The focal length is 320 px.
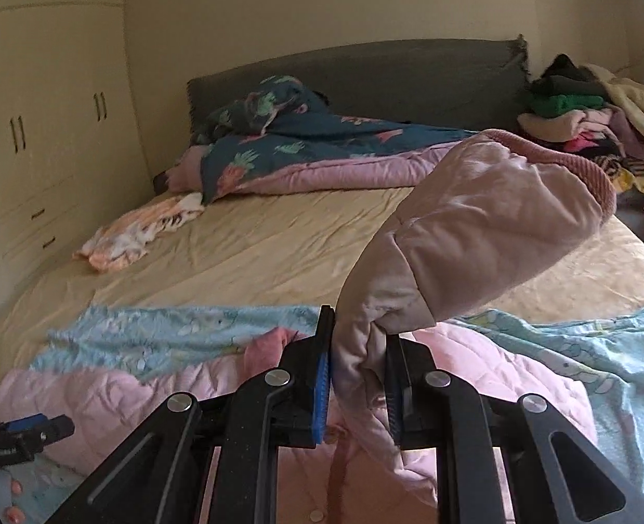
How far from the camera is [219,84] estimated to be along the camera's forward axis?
177.3cm

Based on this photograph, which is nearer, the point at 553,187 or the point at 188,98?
the point at 553,187

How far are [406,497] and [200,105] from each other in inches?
87.03

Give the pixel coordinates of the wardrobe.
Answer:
[31, 104]

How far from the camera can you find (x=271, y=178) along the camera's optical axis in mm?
1116

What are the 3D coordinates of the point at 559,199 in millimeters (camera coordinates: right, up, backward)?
(71, 18, -75)

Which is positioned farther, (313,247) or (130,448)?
(313,247)

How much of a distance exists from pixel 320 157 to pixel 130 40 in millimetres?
2386

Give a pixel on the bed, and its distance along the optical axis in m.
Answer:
(265,250), 0.784 m

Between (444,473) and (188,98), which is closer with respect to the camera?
(444,473)

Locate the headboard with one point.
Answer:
[359, 73]

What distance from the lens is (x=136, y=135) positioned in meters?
2.279

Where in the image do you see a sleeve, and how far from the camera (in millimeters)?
(484, 229), 82 millimeters

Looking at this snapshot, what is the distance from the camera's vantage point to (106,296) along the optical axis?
70.4cm

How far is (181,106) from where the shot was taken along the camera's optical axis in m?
2.101

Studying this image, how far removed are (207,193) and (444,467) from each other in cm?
133.4

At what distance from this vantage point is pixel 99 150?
6.253 ft

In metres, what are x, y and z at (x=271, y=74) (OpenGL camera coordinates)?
(-0.339, 1.128, -1.694)

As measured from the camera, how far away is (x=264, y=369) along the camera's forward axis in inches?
15.18

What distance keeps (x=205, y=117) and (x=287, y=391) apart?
7.070ft

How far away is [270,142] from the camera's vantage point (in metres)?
1.226
